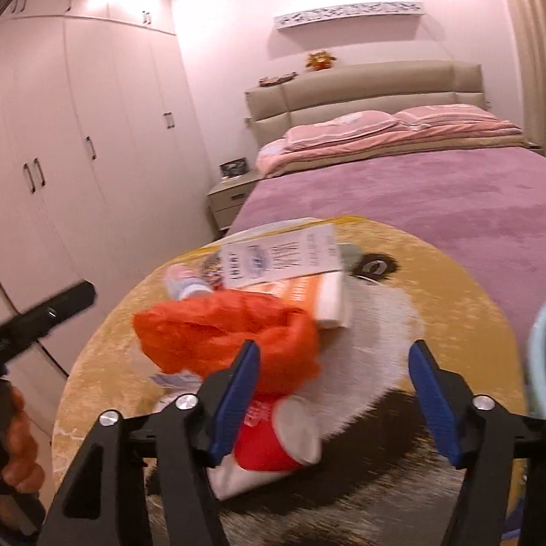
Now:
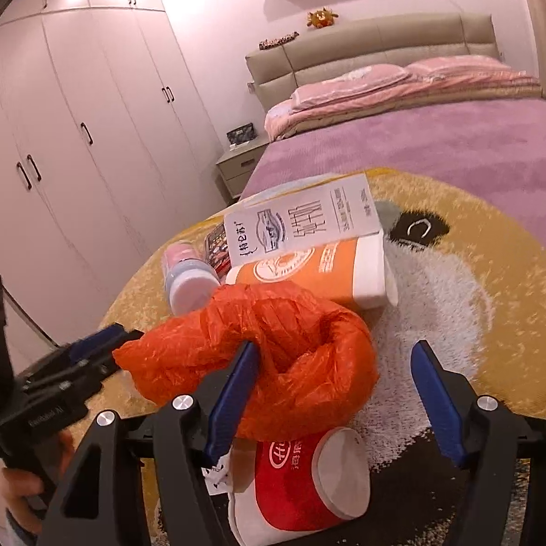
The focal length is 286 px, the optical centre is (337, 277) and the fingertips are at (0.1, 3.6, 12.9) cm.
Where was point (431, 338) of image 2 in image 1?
[371, 348]
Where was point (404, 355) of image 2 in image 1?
[352, 359]
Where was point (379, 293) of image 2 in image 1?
[335, 318]
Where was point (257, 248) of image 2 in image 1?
[245, 275]
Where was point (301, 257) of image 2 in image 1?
[279, 287]
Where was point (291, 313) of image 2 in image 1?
[264, 304]
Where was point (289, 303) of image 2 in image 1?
[264, 300]
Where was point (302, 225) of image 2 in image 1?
[281, 260]
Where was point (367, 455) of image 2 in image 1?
[318, 426]
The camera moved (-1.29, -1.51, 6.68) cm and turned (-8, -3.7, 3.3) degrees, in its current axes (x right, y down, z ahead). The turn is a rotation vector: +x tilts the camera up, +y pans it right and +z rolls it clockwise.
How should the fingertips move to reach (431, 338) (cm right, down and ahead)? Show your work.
Match in image 1: (371, 348)
Lens distortion: too large to triangulate
Depth ≈ 17.7 cm
Right of the camera ≈ 6.2 cm
Down from the camera ≈ 4.0 cm
From the fingertips = (right, down, depth) - fingertips = (6.2, 4.0, 17.7) - (0.1, 3.6, 12.9) = (6.1, 0.4, 4.8) cm
Would the fingertips close on that exact spot? no
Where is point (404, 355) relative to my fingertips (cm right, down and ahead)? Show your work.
Match in image 1: (352, 359)
Lens distortion: small
Corrected for the turn = (352, 359) rotated by (8, 3.7, -3.3) degrees = (373, 316)
Disparity in y = 316 - 355 = -39 px
Pixels from centre = 316 - 277 = 39 px
Depth = (focal length · move down - pixels from centre · move ahead) / disparity = (286 · (-1.51) - 39 · 6.68) / (-39) = (-431.86 - 260.52) / (-39) = -692.38 / (-39) = 17.8 cm
Right of the camera ≈ 4.4 cm
Down from the camera ≈ 5.1 cm
From the fingertips = (right, down, depth) - fingertips = (4.4, 5.1, 17.8) - (0.1, 3.6, 12.9) = (4.3, 1.5, 4.9) cm
Would the fingertips close on that exact spot? no
